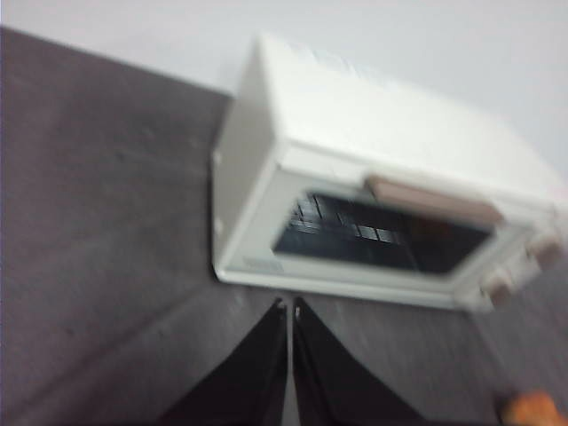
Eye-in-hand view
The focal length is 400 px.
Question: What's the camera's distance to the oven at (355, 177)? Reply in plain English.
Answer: The range from the camera to the oven at (355, 177) is 31.4 centimeters.

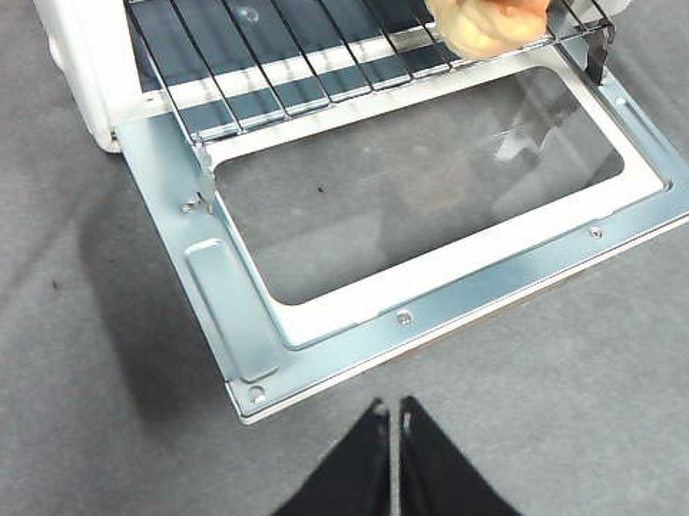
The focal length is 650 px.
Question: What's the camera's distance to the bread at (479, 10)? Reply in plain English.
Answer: The range from the camera to the bread at (479, 10) is 27.4 centimeters.

